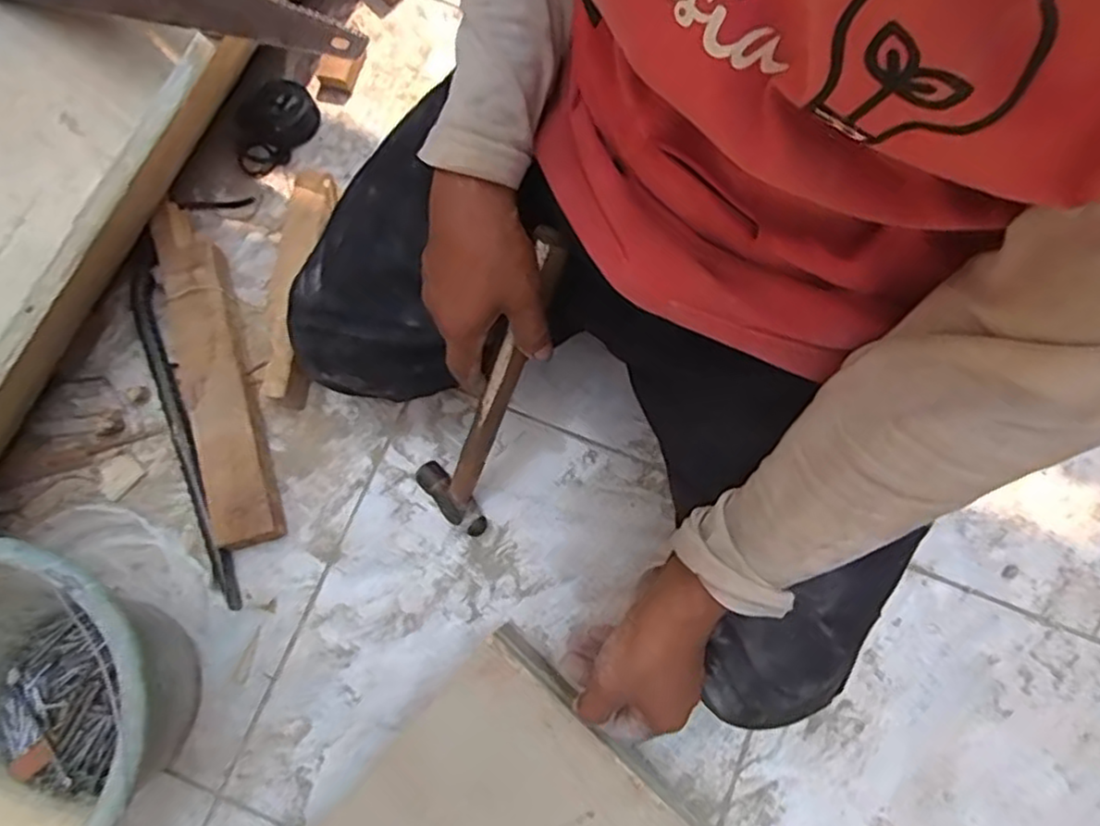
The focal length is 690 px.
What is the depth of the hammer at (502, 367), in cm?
53.9
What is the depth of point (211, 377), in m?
0.628
